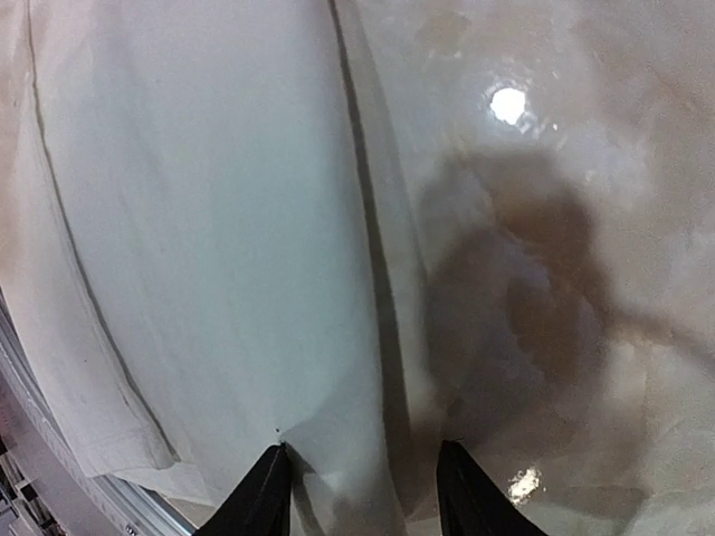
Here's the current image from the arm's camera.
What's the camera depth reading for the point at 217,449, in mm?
132

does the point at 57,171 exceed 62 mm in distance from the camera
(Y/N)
Y

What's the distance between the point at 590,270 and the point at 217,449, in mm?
142

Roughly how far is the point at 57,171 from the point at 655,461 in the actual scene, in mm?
258

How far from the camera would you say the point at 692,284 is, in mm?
64

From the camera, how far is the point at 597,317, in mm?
75

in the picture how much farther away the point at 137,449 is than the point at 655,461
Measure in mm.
90

